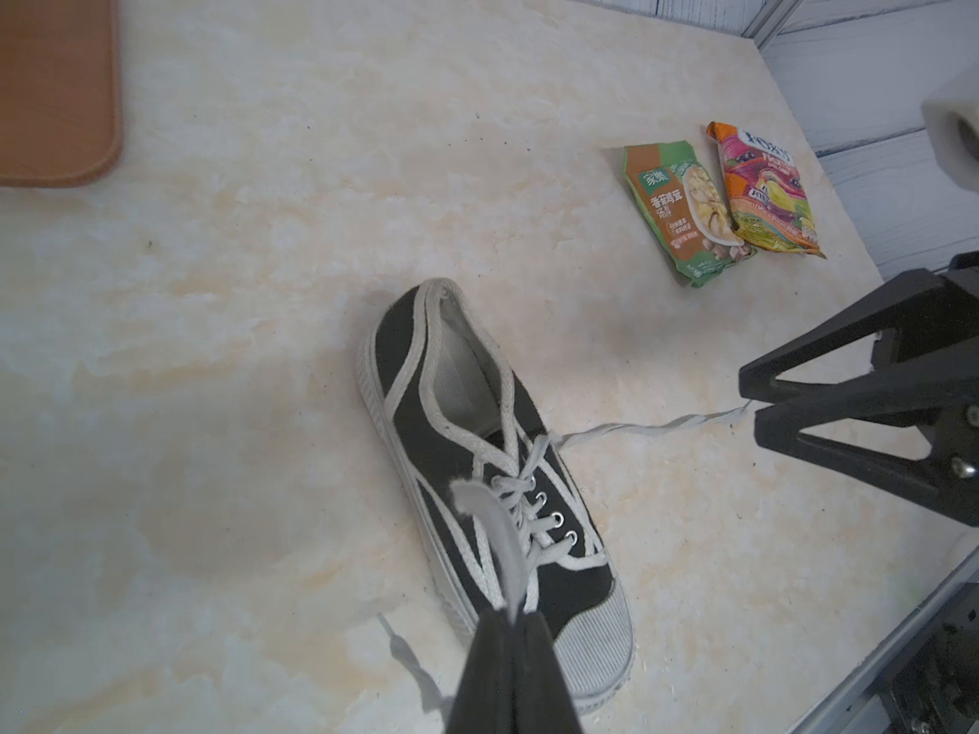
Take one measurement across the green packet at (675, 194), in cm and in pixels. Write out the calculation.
Real size ≈ 14.2 cm
Edge pixels: (645, 145), (722, 270)
Apparent size = √((722 − 645)² + (270 − 145)²) = 147 px
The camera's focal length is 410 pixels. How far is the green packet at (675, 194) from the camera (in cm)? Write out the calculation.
Depth = focal length × real size ÷ apparent size = 410 × 14.2 ÷ 147 = 39.6 cm
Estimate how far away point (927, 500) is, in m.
0.149
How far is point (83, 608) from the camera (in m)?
0.182
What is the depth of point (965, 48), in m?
0.487
